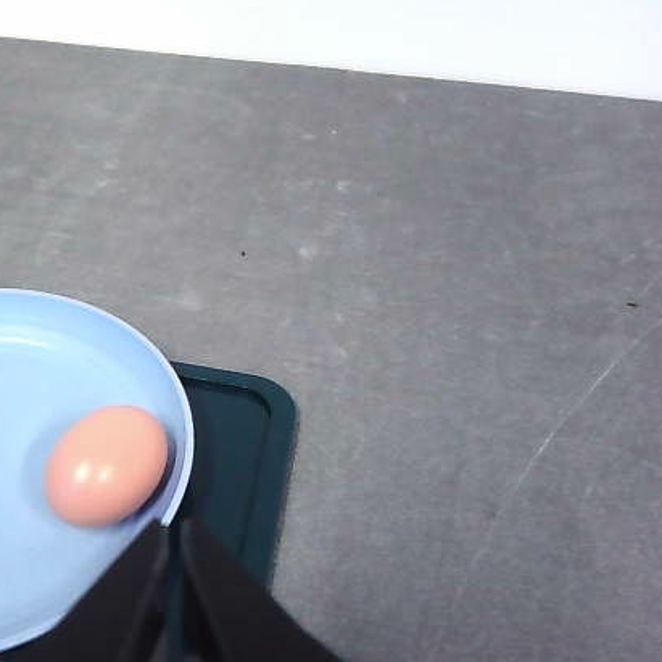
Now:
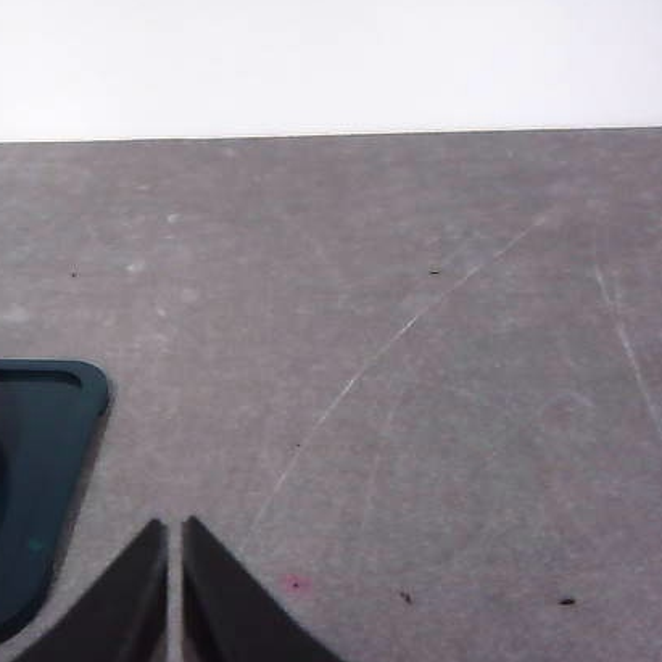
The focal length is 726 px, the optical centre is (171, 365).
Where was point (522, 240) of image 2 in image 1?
out of view
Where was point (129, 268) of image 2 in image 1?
[301, 252]
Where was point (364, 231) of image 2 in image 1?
[555, 233]
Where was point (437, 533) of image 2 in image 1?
[635, 646]
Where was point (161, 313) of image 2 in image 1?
[340, 319]
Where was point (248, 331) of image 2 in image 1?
[434, 356]
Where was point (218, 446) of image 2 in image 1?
[410, 504]
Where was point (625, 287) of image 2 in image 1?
out of view
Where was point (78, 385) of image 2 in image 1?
[266, 409]
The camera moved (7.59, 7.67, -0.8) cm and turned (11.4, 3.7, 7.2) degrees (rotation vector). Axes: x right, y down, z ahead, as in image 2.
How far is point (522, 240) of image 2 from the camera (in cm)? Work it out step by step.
Same point in image 1: out of view, so can't triangulate
Depth ≈ 48.2 cm
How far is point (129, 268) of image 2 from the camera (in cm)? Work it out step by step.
Same point in image 1: (301, 252)
Lens distortion: small
Without the rotation = (301, 252) rotated by (-11.4, -3.7, -7.2) degrees = (246, 385)
Shift in x = 246 − 129 = 117 px
Pixels from centre = 246 − 171 = 75 px
Depth = (focal length × move right − pixels from centre × move ahead) / shift = (726 × 7.59 − 75 × (-0.8)) / 117 = (5510.34 − (-60)) / 117 = 5570.34 / 117 = 47.6 cm
